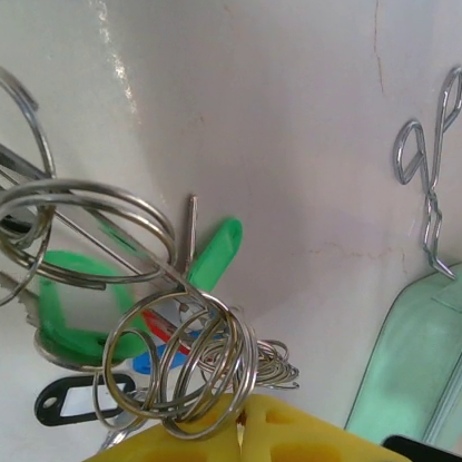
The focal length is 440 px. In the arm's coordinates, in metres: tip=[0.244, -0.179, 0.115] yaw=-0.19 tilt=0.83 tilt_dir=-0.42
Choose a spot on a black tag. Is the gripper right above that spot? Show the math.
Black tag: pixel (67, 403)
Going straight down, the gripper lands at: (33, 247)
Gap right in the picture ≈ -0.009 m, ignoring height (the point only appears right of the landing spot because of the viewpoint)
Gap up in the picture ≈ -0.075 m
Picture right, in the arm's axes = (cos(yaw), sin(yaw)) = (cos(-0.19), sin(-0.19)) = (0.982, -0.189)
Picture up, in the arm's axes = (-sin(yaw), cos(yaw)) = (0.189, 0.982)
Move = gap right * picture right + gap up * picture up = -0.009 * (0.982, -0.189) + (-0.075) * (0.189, 0.982) = (-0.023, -0.072) m
Target = tip + move = (0.244, -0.179) + (-0.023, -0.072) = (0.221, -0.251) m
Length of the move = sqrt((-0.023)^2 + (-0.072)^2) = 0.076 m
Lined up (within 0.02 m)? 0.076 >= 0.02, so no
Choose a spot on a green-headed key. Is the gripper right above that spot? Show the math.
Green-headed key: pixel (212, 254)
Going straight down, the gripper lands at: (33, 247)
Gap right in the picture ≈ 0.072 m
Gap up in the picture ≈ -0.037 m
Picture right, in the arm's axes = (cos(yaw), sin(yaw)) = (cos(-0.19), sin(-0.19)) = (0.982, -0.189)
Picture up, in the arm's axes = (-sin(yaw), cos(yaw)) = (0.189, 0.982)
Move = gap right * picture right + gap up * picture up = 0.072 * (0.982, -0.189) + (-0.037) * (0.189, 0.982) = (0.064, -0.050) m
Target = tip + move = (0.244, -0.179) + (0.064, -0.050) = (0.308, -0.229) m
Length of the move = sqrt(0.064^2 + (-0.050)^2) = 0.081 m
Lined up (within 0.02 m)? 0.081 >= 0.02, so no
